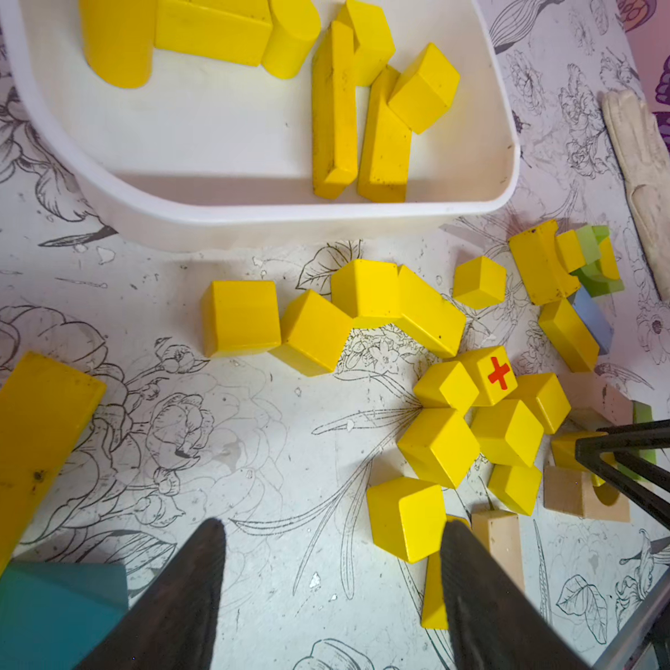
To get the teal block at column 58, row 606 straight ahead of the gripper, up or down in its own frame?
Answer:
down
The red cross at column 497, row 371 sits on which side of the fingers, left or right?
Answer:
right
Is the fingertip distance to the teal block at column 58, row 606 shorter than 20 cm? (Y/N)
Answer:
Y
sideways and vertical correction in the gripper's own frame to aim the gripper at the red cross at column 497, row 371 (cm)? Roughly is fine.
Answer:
10 cm right and 4 cm down
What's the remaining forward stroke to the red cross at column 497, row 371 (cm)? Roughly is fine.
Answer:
14 cm
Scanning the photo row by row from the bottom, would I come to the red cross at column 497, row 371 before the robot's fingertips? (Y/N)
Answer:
N
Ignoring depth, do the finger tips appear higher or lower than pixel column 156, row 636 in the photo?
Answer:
higher
